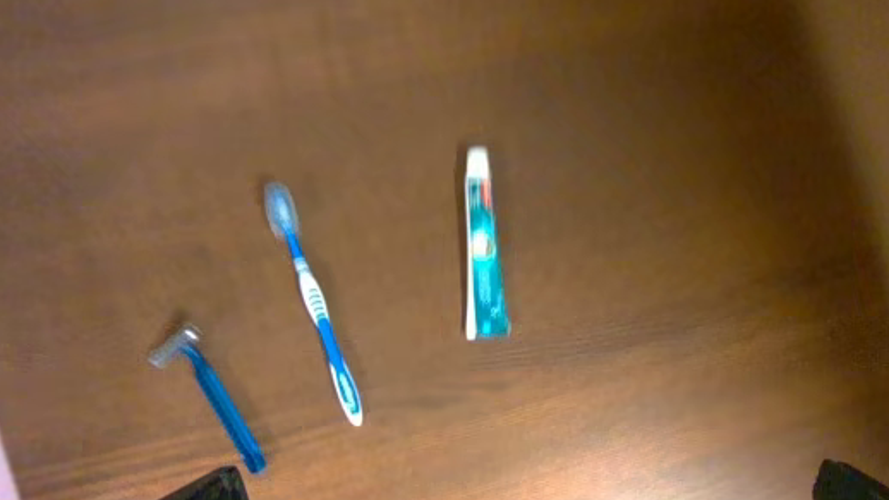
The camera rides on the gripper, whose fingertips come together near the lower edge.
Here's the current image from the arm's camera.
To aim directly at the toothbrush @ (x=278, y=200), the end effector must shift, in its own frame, down.
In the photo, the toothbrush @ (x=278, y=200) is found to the left of the gripper.
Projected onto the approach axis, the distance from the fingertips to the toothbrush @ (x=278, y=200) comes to 32.3 centimetres.
